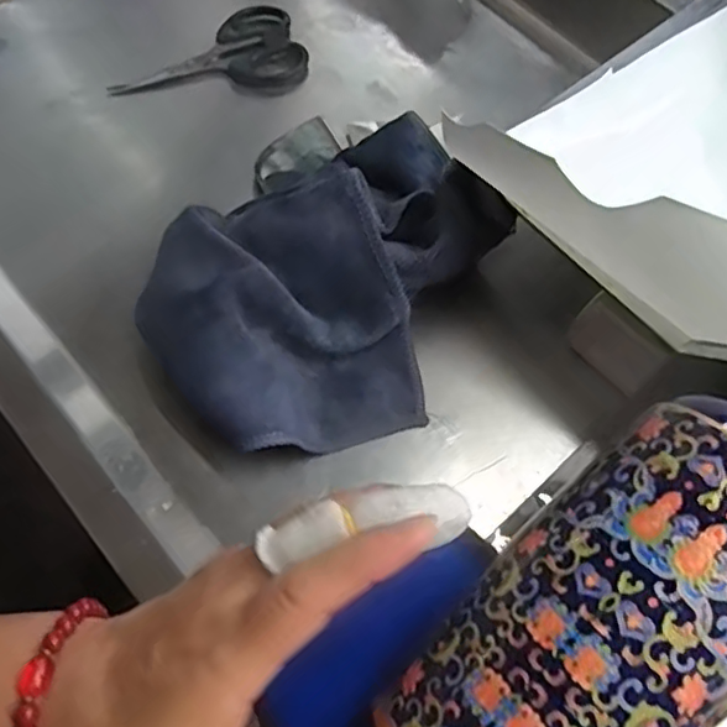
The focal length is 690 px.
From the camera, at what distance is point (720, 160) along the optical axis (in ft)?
1.312

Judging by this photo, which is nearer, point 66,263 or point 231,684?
point 231,684

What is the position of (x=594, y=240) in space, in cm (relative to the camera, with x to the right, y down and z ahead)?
(9.4, -5.0, 28.2)

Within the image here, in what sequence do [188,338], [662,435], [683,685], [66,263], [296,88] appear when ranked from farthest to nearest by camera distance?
1. [66,263]
2. [296,88]
3. [188,338]
4. [662,435]
5. [683,685]

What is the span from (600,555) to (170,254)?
26.7 cm

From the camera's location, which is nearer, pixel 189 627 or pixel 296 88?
pixel 189 627

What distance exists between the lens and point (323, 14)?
0.509 meters

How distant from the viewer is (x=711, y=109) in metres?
0.407

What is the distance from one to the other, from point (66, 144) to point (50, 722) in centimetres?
58.6

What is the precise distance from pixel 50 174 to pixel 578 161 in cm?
55.3

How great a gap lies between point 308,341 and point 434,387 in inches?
2.87

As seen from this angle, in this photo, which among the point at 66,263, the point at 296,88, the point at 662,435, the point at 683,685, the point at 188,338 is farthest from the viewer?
the point at 66,263

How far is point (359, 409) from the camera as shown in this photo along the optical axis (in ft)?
1.226

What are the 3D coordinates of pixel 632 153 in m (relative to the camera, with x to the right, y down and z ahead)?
(0.149, -0.116, 0.385)

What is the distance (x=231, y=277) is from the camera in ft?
1.157

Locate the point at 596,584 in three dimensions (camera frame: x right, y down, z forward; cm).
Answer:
(7.1, 6.7, 21.1)

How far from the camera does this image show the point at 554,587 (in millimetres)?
216

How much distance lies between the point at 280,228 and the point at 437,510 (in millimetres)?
189

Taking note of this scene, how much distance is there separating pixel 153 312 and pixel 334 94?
0.699 ft

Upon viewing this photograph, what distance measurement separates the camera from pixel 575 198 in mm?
273

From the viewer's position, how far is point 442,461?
0.359 meters

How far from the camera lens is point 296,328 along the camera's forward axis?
13.91 inches

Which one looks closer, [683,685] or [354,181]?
[683,685]
